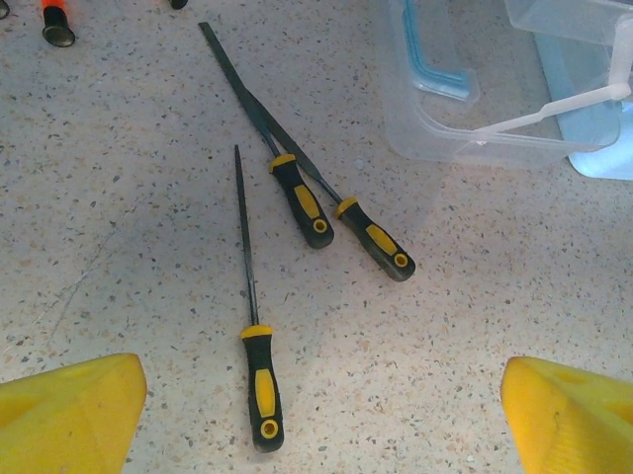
Can you tell how far pixel 127,349 is from the camera?

192 mm

Can you tell how far pixel 516,369 is from the camera?

87 mm

Can you tell how far pixel 212,341 is from the camera?

204 mm

Can you tell how far pixel 426,344 is from the camera?

235 mm

Can you tell how far pixel 227,135 is from the camera?

242 mm

Can you tell how far pixel 96,369 is from the camera?

80 mm

Could you tell me how far apart pixel 212,341 and pixel 227,135 really are?

125 mm

